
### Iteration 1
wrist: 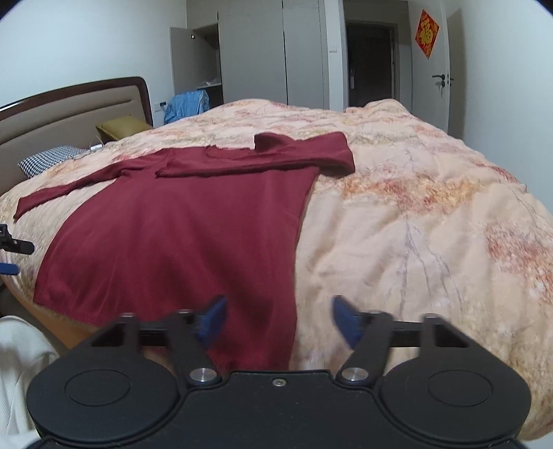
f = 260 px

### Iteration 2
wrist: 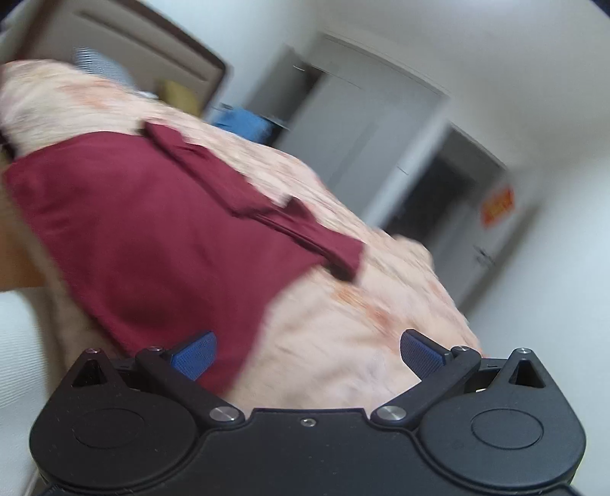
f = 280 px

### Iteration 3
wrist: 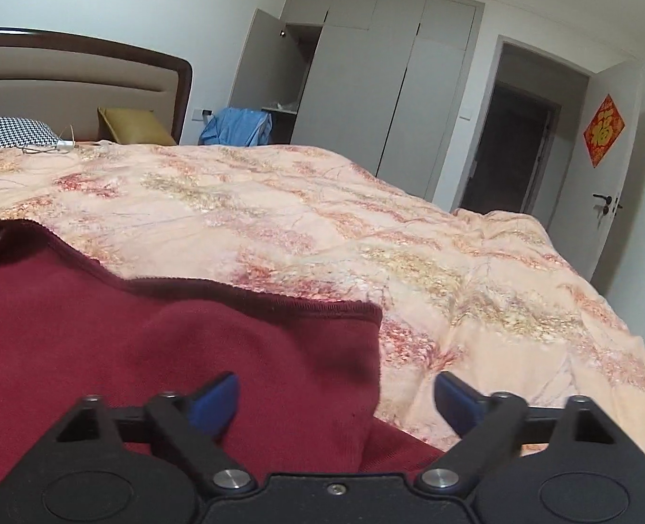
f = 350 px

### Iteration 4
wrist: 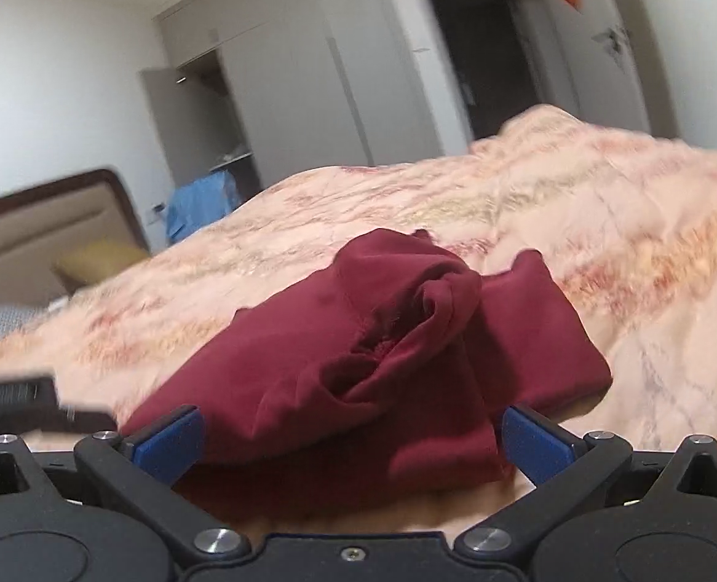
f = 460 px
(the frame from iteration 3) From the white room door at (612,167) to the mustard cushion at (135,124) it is 263.5 centimeters.
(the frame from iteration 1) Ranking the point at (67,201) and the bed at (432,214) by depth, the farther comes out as the point at (67,201).
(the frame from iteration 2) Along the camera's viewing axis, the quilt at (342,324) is 28.6 centimeters out.
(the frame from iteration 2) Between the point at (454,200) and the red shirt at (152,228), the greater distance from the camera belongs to the point at (454,200).
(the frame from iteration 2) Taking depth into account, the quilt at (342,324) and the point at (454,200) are 446.4 centimeters apart.
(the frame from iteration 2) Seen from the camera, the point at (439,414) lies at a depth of 5.3 centimeters.
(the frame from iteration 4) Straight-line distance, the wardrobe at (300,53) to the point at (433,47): 88.3 centimeters.
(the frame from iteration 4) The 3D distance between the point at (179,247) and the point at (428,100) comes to 194.7 centimeters.
